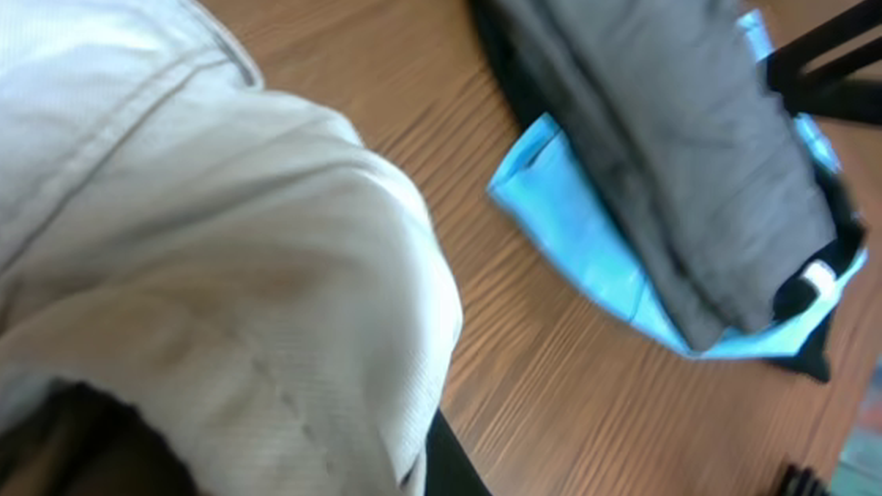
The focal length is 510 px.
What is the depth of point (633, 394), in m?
0.435
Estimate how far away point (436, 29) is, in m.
0.421
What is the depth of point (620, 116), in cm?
41.7
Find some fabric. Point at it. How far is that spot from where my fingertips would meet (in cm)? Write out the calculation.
Where the fingertips would meet: at (374, 414), depth: about 9.5 cm
Fabric: at (617, 15), depth: about 42.2 cm
Ahead = object depth - fingertip depth = 42.2 - 9.5 = 32.7 cm
Right of the fingertips: about 19.9 cm
Down from the fingertips: about -21.4 cm
Distance = sqrt(ahead^2 + right^2 + down^2) = sqrt(32.7^2 + 19.9^2 + (-21.4)^2) = 43.9 cm
